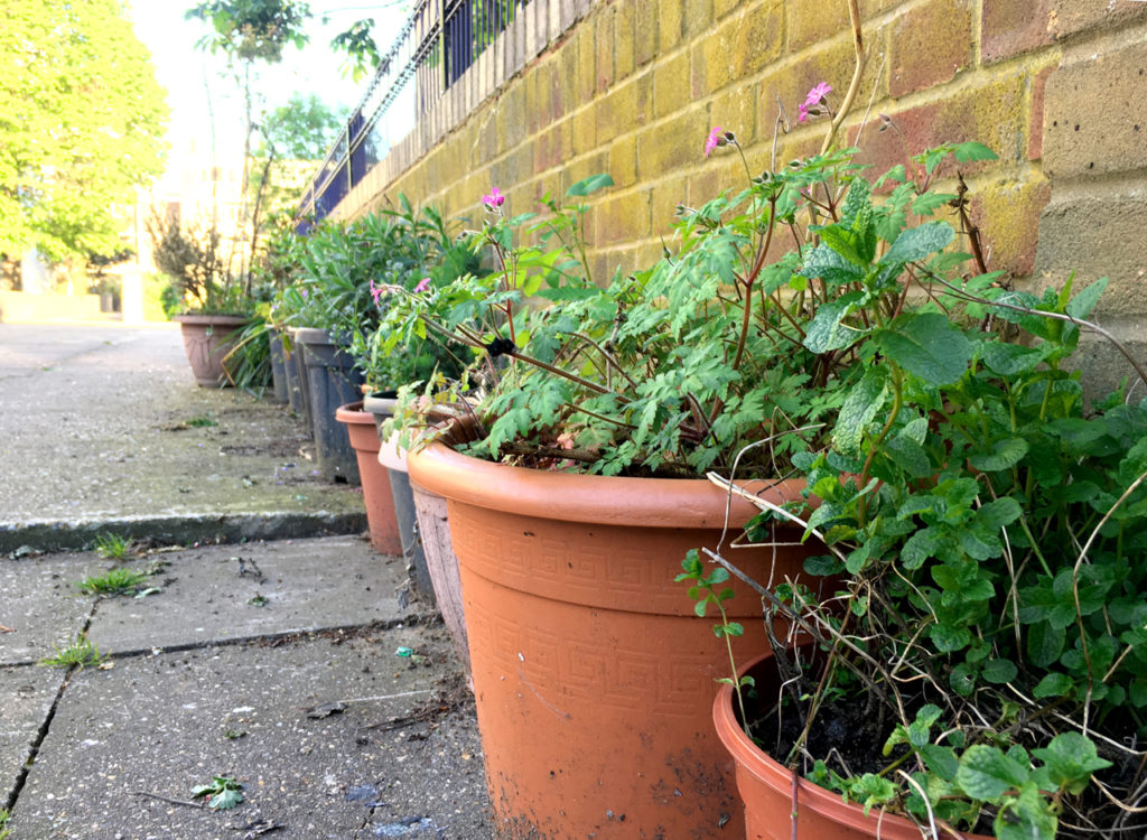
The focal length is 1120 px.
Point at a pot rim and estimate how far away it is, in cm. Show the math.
Position in the image: (589, 493)
Endpoints: (411, 475), (800, 500)
Size in the image = sqrt((800 - 411)^2 + (500 - 475)^2) = 390 px
True size: about 31.3 cm
Depth = focal length * true size / size in the image = 1120 * 31.3 / 390 = 89.9 cm
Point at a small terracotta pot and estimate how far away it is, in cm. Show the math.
Position in the image: (372, 478)
Endpoints: (352, 403), (393, 554)
Size in the image = sqrt((393 - 352)^2 + (554 - 403)^2) = 156 px
True size: about 25.6 cm
Depth = focal length * true size / size in the image = 1120 * 25.6 / 156 = 183.8 cm
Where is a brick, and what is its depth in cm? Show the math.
Position in the image: (954, 126)
Endpoints: (860, 150), (1023, 113)
Size in the image = sqrt((1023 - 860)^2 + (150 - 113)^2) = 167 px
True size: about 14.6 cm
Depth = focal length * true size / size in the image = 1120 * 14.6 / 167 = 97.9 cm
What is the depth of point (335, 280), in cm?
212.5
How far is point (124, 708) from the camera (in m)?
1.290
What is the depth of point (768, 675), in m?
0.868
